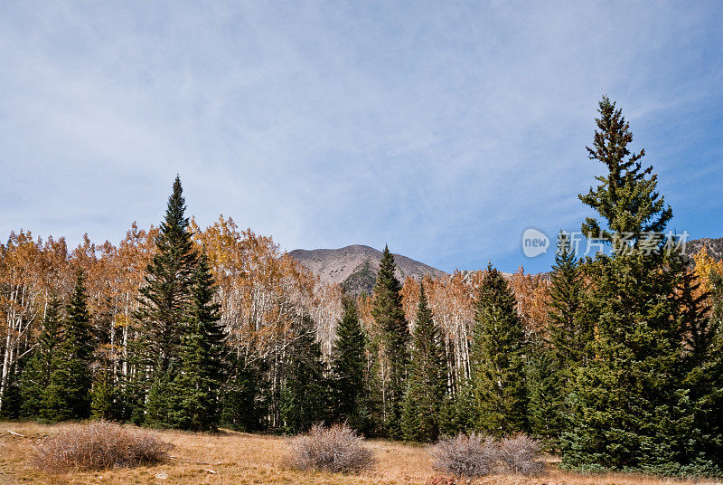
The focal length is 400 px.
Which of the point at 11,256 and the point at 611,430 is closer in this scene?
the point at 611,430

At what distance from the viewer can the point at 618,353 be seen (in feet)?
53.5

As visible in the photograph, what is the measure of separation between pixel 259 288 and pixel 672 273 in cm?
2785

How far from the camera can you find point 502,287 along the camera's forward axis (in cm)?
3145

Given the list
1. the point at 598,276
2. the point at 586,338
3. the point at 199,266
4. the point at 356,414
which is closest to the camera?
the point at 598,276

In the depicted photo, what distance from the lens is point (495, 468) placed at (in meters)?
16.8

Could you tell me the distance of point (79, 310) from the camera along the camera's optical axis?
30.6 metres

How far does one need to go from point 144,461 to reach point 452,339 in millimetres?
40326

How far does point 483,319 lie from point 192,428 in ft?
71.2

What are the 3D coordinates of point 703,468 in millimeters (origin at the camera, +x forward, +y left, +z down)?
(14219, -12218, 8054)

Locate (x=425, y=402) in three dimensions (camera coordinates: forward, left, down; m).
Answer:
(33.41, -5.35, 13.39)

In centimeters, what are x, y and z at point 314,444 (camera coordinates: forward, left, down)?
(1770, 207, 898)

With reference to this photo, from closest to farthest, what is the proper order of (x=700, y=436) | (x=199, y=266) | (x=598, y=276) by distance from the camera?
1. (x=700, y=436)
2. (x=598, y=276)
3. (x=199, y=266)

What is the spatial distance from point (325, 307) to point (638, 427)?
4455 cm

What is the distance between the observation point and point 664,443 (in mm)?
14742

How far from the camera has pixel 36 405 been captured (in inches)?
1150

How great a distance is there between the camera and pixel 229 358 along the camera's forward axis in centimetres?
3108

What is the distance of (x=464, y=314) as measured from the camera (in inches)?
1721

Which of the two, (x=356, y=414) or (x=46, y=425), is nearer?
(x=46, y=425)

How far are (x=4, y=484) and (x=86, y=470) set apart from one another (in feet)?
8.33

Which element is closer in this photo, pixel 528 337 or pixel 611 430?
pixel 611 430

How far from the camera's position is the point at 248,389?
1288 inches

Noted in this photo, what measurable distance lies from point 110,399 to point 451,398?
84.7 ft
